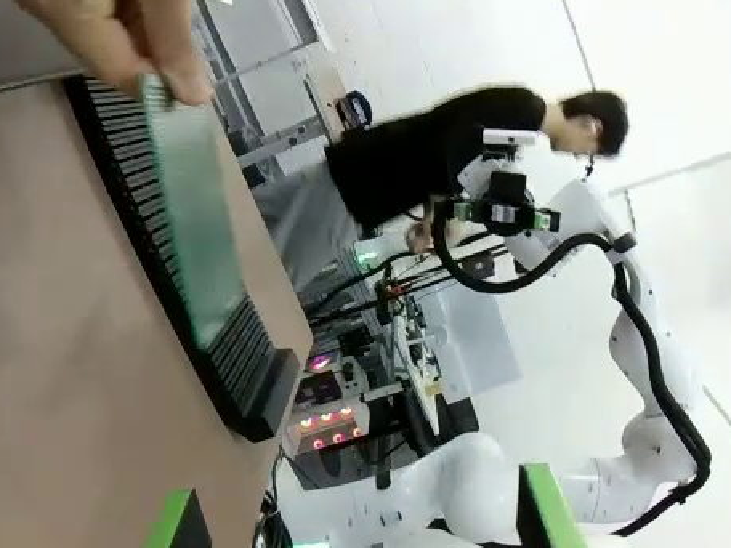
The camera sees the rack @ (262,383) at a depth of 68.3 cm.
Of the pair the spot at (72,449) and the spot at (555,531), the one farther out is the spot at (72,449).
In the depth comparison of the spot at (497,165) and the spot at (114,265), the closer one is the spot at (114,265).
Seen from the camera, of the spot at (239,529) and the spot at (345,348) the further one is the spot at (345,348).
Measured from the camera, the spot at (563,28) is 386.2 cm away.
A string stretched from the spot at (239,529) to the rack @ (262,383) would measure 18.5 cm.
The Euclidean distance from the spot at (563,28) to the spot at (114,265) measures 416.9 cm.
